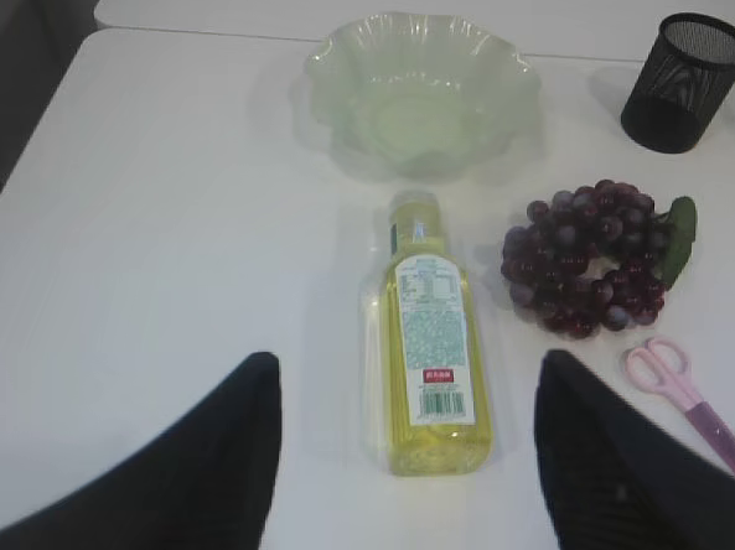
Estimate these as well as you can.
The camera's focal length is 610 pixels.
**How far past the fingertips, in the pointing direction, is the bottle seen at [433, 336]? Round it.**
9 in

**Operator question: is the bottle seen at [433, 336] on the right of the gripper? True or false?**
True

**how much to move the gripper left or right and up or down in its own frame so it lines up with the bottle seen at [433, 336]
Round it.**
1 in right; 5 in down

